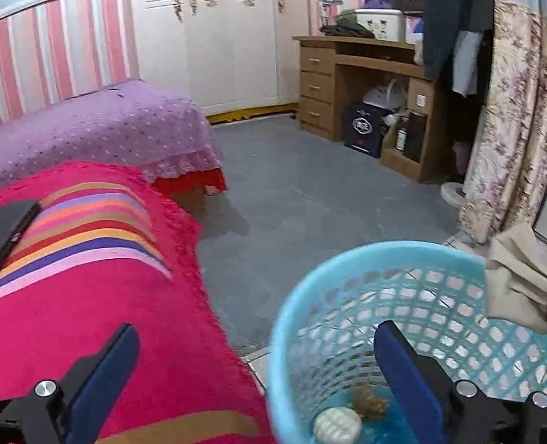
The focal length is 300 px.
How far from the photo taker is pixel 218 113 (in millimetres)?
2430

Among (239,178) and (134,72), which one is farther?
(134,72)

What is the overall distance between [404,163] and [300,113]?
983 millimetres

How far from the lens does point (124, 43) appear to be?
86.88 inches

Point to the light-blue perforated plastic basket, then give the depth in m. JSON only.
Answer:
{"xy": [290, 324], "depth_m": 0.192}

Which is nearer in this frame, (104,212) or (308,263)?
(104,212)

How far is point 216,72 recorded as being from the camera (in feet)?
7.39

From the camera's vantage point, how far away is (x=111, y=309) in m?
0.19

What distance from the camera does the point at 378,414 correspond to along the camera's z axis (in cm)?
28.7

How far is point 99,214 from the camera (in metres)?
0.30

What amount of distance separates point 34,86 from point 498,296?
3.14 meters

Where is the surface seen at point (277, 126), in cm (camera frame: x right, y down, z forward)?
(3.7, -75.8, 235.2)

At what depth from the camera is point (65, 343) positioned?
162 mm

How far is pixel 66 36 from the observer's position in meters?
1.86

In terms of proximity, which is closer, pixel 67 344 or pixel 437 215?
pixel 67 344

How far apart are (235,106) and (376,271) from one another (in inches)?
97.55

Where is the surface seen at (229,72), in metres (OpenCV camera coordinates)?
(-0.350, -1.249, 2.308)

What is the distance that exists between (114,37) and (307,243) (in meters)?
2.57
